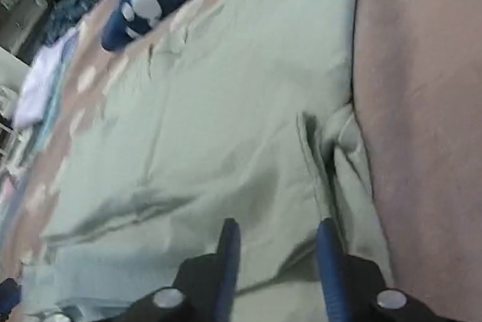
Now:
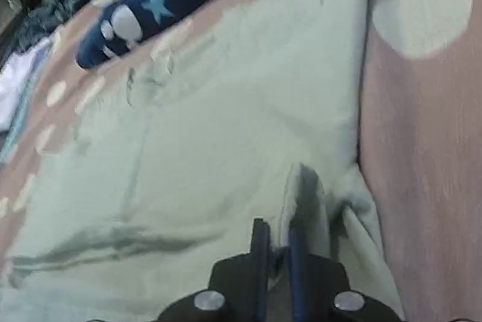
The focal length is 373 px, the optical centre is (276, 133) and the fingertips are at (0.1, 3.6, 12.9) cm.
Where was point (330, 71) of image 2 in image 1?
[325, 19]
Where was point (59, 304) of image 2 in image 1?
[87, 272]
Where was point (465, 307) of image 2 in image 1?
[461, 249]
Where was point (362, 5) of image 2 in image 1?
out of view
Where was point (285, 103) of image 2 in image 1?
[285, 54]
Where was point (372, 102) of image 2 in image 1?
[363, 42]
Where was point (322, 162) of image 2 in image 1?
[317, 107]
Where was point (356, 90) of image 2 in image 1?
[349, 34]
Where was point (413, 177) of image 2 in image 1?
[406, 113]
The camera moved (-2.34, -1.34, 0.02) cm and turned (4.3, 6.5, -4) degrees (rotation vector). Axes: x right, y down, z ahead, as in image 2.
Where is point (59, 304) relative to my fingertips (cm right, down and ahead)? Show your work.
Same point in image 1: (87, 272)
Lens distortion: too large to triangulate
Depth ≈ 26.0 cm
Right of the camera ≈ -19.0 cm
Down from the camera ≈ 14.9 cm
From the fingertips = (right, down, depth) - fingertips = (-19.0, 14.9, 26.0) - (0.1, 3.6, 12.9) = (-19.1, 11.3, 13.1) cm
Between the fingers? no
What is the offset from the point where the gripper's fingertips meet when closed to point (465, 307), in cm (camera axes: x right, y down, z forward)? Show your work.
Same point in image 1: (461, 249)
Lens distortion: too large to triangulate
Depth ≈ 11.5 cm
Right of the camera ≈ 7.0 cm
Down from the camera ≈ 6.5 cm
From the fingertips = (right, down, depth) - fingertips = (7.0, 6.5, 11.5) - (0.1, 3.6, 12.9) = (6.9, 2.9, -1.4) cm
Between the fingers? no
